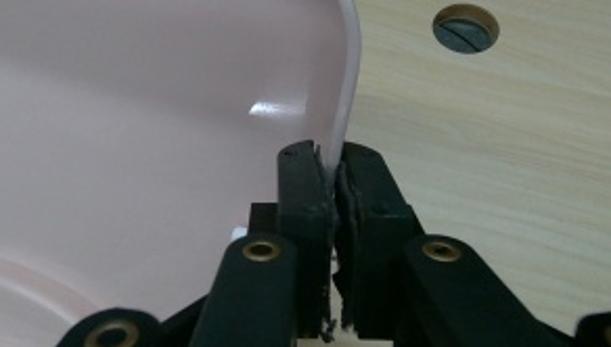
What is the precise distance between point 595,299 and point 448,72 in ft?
0.571

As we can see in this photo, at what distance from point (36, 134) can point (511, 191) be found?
0.902 ft

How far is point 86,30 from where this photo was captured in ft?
0.580

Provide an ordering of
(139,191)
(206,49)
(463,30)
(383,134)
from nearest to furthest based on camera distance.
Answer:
(206,49), (139,191), (383,134), (463,30)

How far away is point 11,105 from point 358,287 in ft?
0.630

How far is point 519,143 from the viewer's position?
0.313 meters

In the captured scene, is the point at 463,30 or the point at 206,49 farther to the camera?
the point at 463,30

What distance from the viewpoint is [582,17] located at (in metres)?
0.350

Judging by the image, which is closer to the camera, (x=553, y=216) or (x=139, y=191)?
(x=139, y=191)

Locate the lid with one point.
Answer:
(84,109)

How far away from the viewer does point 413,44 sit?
352mm

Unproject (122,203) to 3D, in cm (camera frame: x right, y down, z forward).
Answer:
(-7.8, 1.3, 19.0)

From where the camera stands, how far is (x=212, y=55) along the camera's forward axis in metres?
0.165

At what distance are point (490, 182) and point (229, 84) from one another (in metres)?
0.206

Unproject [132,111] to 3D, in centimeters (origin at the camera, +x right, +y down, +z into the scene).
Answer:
(-7.1, -2.5, 18.2)

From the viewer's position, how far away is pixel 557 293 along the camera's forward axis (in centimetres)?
27.4

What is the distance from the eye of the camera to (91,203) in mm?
195

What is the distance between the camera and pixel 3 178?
206mm
